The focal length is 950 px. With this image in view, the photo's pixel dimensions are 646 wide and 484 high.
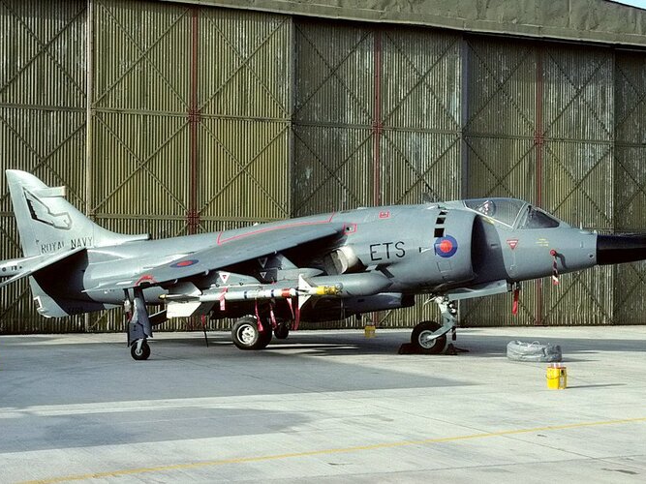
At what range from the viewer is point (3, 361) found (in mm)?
18588

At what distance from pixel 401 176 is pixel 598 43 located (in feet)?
31.5

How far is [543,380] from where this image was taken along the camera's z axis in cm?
1517

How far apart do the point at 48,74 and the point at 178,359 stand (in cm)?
1446

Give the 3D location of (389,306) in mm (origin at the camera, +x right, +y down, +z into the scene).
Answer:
(1500, 1445, 21263)

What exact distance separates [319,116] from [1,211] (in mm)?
10969

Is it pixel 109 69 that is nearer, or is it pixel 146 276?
pixel 146 276

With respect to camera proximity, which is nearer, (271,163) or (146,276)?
(146,276)

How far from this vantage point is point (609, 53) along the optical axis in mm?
36889

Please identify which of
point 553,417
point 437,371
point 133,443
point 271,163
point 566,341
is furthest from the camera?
point 271,163

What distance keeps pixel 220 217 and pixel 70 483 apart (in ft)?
79.2

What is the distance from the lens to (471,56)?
115ft

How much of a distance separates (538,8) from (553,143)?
200 inches

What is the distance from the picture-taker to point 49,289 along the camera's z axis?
74.7 feet

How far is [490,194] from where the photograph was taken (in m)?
35.1

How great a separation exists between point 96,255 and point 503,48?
19195mm

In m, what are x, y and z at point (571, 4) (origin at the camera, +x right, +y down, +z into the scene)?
(9.40, -8.98, 35.77)

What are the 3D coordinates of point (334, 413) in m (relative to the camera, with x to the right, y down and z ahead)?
(0.14, 2.03, 11.19)

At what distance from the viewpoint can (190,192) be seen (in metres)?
31.1

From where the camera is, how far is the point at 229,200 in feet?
103

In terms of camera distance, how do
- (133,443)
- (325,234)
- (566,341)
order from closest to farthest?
(133,443) < (325,234) < (566,341)

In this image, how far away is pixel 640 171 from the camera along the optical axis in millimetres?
37606
